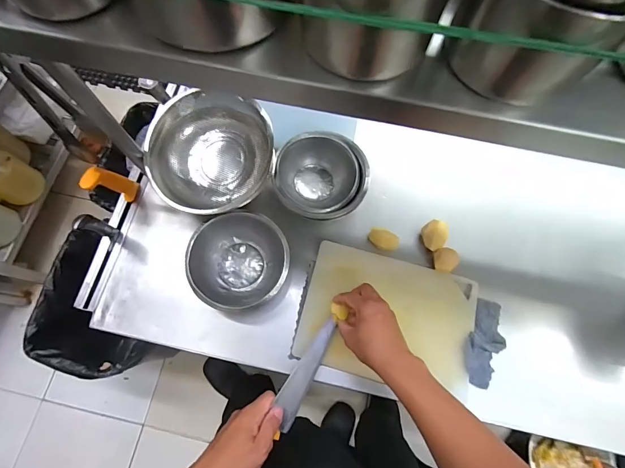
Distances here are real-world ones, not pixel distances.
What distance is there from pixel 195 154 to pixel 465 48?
0.51m

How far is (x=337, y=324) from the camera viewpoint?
0.59 m

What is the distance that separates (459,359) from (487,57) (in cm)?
49.2

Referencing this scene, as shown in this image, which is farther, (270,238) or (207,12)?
(270,238)

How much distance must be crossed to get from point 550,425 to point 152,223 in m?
0.93

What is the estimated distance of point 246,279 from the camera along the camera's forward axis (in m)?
0.63

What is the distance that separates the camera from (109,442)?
1.31 m

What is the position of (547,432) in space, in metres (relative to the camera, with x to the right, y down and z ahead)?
(0.498, 0.419, 0.765)

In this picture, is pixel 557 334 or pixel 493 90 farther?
pixel 557 334

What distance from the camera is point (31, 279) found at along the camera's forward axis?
4.903 feet

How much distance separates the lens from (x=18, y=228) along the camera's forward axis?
1288 mm

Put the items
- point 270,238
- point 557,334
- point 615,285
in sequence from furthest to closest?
1. point 557,334
2. point 615,285
3. point 270,238

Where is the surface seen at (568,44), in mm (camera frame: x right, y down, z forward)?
(171, -128, 228)

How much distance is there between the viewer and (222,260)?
0.64 metres

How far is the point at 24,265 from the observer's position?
58.82 inches

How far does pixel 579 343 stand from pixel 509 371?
169 mm

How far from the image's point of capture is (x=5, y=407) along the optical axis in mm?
1319

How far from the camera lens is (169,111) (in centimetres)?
59.7

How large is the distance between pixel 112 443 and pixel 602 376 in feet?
5.05

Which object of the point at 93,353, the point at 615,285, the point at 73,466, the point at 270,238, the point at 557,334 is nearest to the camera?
the point at 270,238

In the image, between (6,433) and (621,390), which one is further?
(6,433)

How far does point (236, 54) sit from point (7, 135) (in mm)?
1508

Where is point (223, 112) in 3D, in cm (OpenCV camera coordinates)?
(-17.0, -23.1, 63.3)
